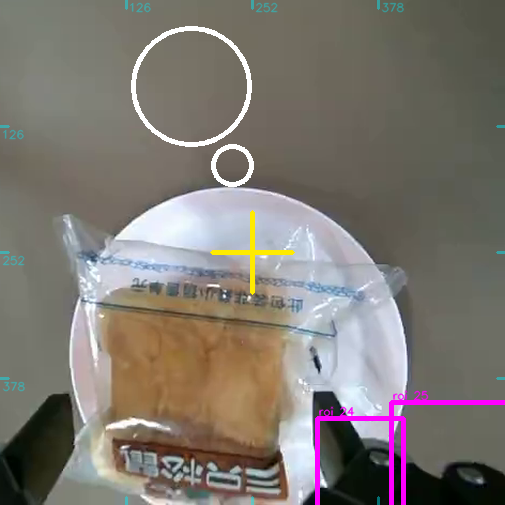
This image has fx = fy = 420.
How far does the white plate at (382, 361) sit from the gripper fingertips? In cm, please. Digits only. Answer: 10.7
